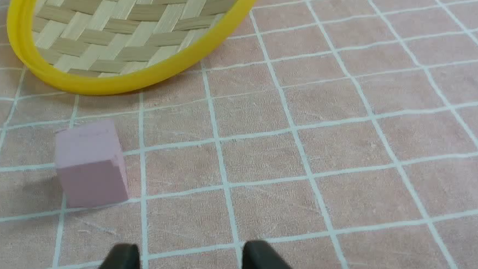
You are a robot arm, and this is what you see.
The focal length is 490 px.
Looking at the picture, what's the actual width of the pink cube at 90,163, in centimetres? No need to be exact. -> 4 centimetres
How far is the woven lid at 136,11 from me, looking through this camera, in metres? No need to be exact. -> 0.41 metres
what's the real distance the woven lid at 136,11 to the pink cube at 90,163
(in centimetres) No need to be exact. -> 19 centimetres
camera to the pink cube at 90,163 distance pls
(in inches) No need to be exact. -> 10 inches
